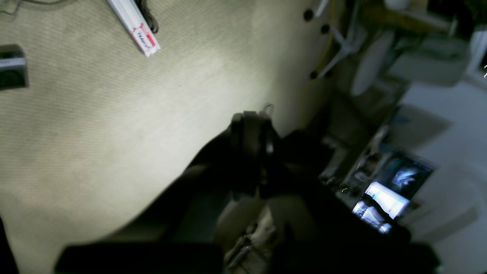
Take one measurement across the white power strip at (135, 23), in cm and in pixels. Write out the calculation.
Actual size ≈ 6.8 cm
Edge pixels: (126, 29), (144, 18)
Size in the image = √((144 − 126)² + (29 − 18)²) = 21 px
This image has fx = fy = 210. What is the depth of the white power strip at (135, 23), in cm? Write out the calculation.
Distance = focal length × actual size / size in the image = 210 × 6.8 / 21 = 68.0 cm
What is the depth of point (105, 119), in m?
0.782
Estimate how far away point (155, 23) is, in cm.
73.2
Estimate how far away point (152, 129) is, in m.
0.953
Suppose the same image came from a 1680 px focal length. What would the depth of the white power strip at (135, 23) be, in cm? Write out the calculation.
Distance = focal length × actual size / size in the image = 1680 × 6.8 / 21 = 544.0 cm
